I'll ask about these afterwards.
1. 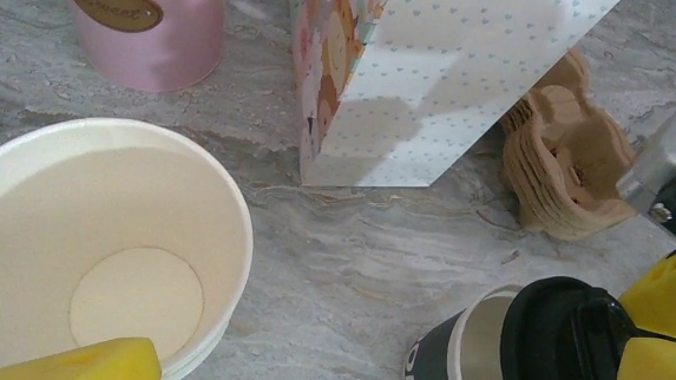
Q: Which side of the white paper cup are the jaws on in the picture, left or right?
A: right
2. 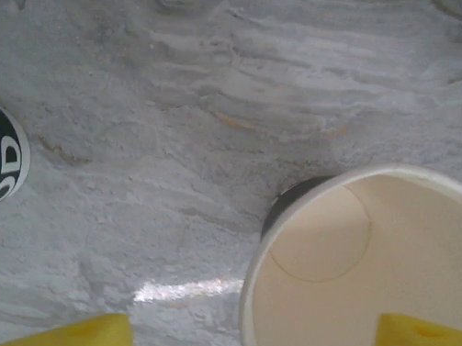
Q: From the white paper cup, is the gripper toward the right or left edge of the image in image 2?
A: left
